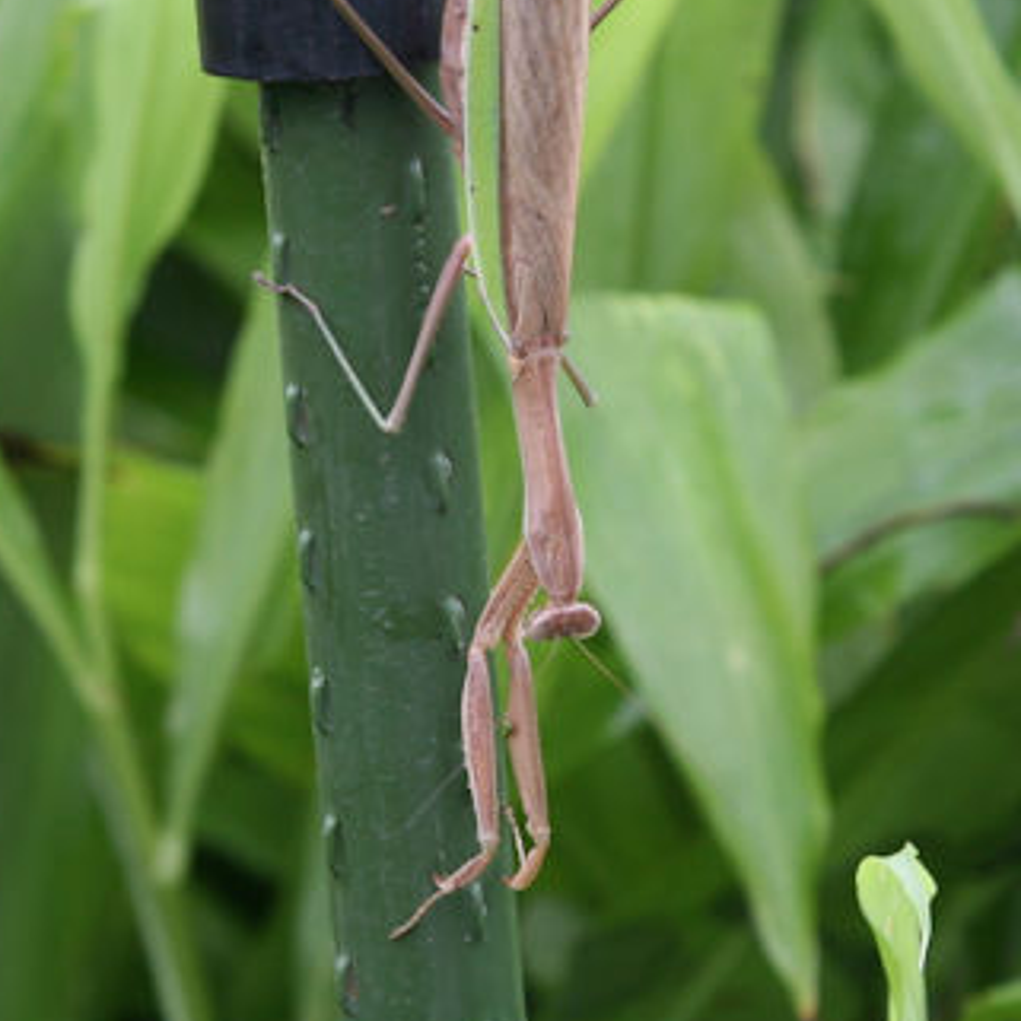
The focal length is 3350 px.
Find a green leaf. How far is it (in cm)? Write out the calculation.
Pixel: (707, 583)
Endpoints: (637, 297), (809, 1009)
Size in pixels = sqrt((809 - 637)^2 + (1009 - 297)^2) = 732 px
True size: about 7.5 cm
Distance = focal length * true size / size in pixels = 3350 * 7.5 / 732 = 34.3 cm
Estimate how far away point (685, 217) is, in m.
0.425
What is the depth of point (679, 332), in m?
0.356
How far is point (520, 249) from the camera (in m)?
0.235
